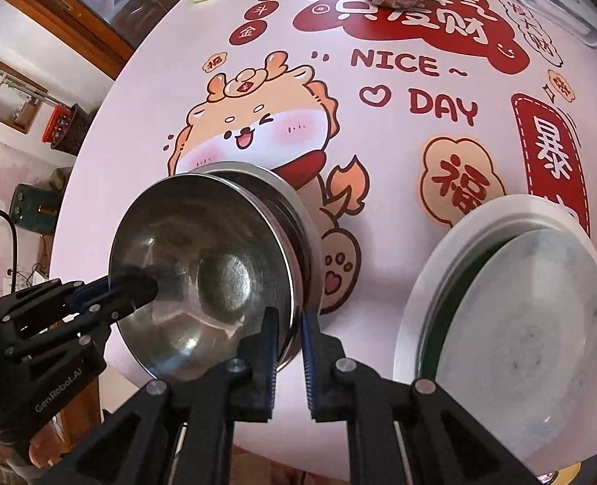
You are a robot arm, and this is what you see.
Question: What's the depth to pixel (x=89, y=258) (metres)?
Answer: Maybe 0.265 m.

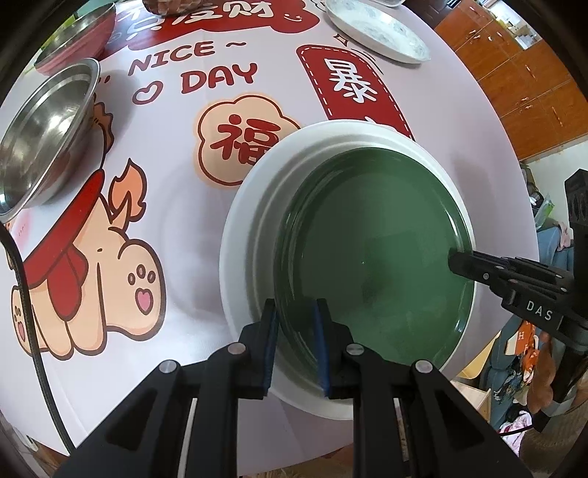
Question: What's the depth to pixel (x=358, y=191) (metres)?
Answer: Maybe 0.142 m.

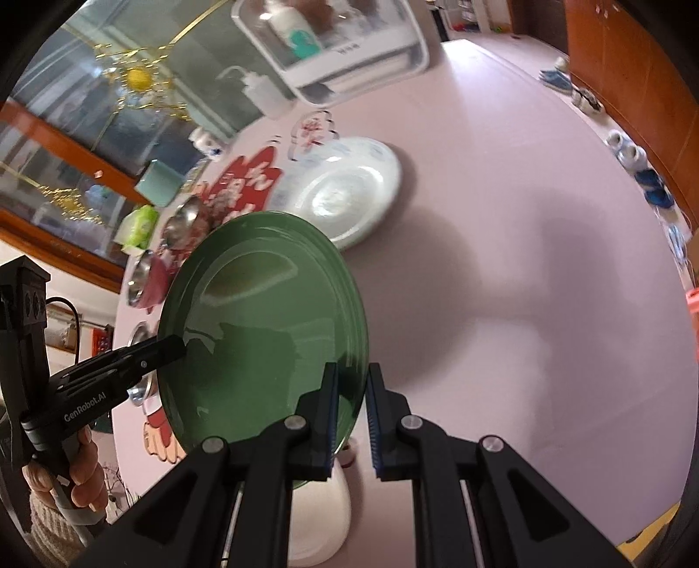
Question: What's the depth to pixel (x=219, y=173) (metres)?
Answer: Maybe 0.501 m.

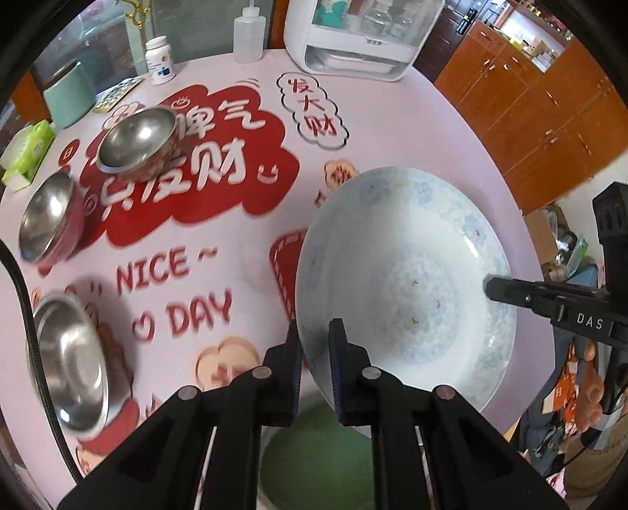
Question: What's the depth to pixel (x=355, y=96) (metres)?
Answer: Maybe 0.357 m.

